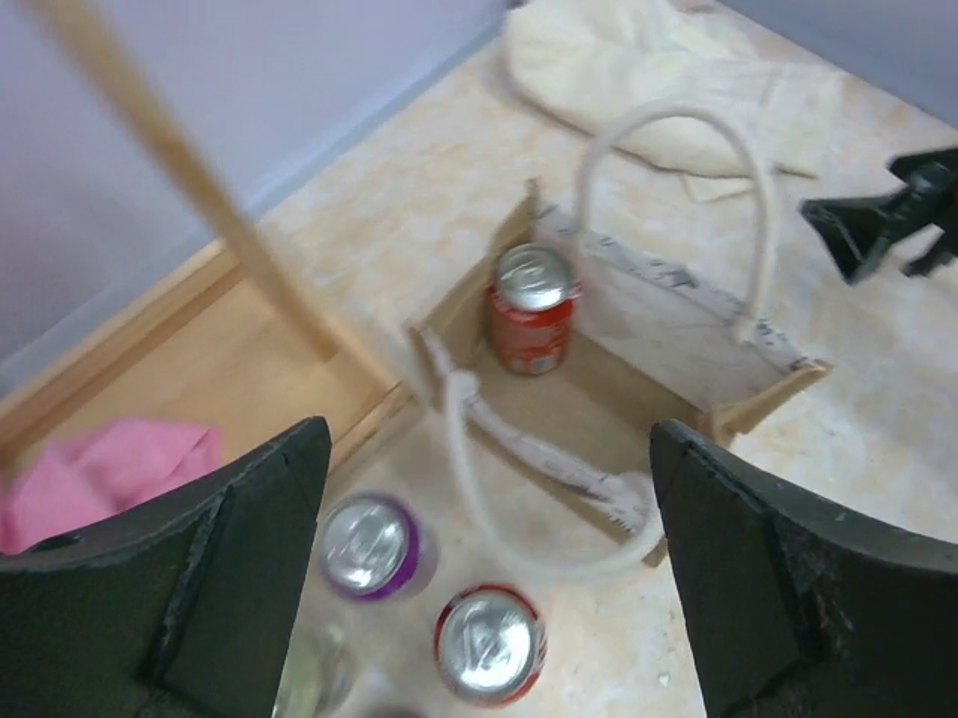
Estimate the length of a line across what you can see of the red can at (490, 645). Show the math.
Actual size ≈ 6.2 cm
Opposite edges: (434, 645), (545, 645)
Size in pixels = 545 − 434 = 111 px
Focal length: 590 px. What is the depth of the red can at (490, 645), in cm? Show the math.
Distance = focal length × actual size / size in pixels = 590 × 6.2 / 111 = 33.0 cm
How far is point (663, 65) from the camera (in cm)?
56.8
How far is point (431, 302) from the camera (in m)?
0.536
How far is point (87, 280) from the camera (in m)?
0.532
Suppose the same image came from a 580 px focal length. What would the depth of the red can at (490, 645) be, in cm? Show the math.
Distance = focal length × actual size / size in pixels = 580 × 6.2 / 111 = 32.4 cm
